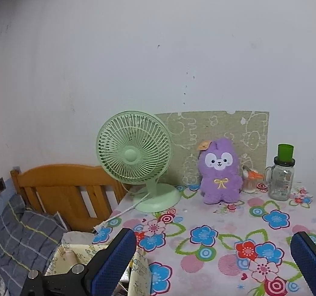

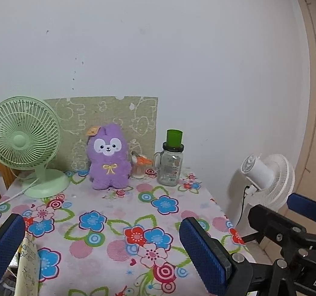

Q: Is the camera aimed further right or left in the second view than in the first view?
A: right
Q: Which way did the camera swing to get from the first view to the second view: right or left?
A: right
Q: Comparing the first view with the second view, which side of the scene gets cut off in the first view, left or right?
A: right
